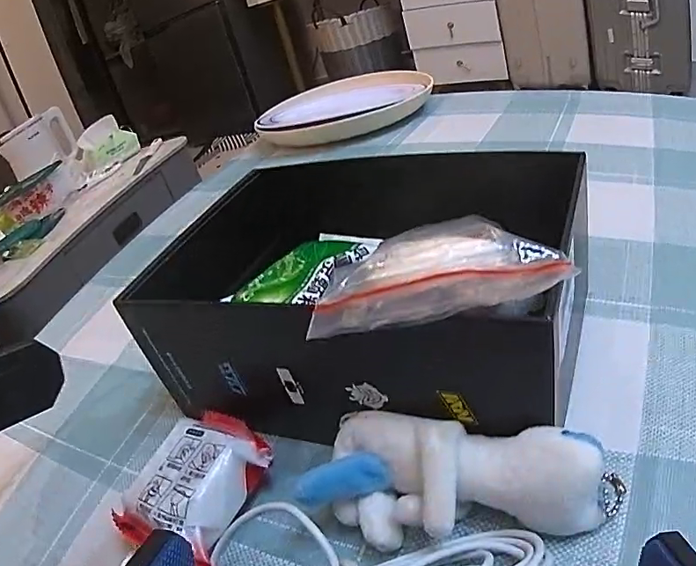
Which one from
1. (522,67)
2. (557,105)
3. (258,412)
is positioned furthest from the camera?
(522,67)

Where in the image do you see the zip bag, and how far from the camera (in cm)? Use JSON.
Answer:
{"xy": [435, 283], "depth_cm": 15.2}

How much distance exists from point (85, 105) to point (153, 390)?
3.173m

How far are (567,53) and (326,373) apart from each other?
6.072ft

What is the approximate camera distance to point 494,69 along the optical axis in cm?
182.0

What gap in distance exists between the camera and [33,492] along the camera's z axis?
0.244m

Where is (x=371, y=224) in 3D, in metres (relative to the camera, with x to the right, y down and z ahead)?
(0.012, -0.031, 0.283)

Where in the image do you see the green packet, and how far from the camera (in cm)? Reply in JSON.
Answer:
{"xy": [295, 279], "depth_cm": 25.1}

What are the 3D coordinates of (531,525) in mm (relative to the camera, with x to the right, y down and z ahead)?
(57, 75, 149)

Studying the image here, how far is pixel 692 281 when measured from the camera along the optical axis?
0.237 m

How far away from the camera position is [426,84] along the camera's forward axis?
0.559 m

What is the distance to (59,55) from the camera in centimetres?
265.5

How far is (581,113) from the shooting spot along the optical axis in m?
0.461

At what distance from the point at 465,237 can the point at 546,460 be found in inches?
2.89

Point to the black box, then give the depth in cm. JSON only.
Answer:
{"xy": [391, 349], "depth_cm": 16.4}

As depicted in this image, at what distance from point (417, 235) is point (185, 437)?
12.3 cm

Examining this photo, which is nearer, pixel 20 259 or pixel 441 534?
pixel 441 534

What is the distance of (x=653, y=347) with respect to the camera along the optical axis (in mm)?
209

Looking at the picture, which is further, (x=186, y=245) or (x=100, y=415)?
(x=100, y=415)

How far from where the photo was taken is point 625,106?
46.2 cm
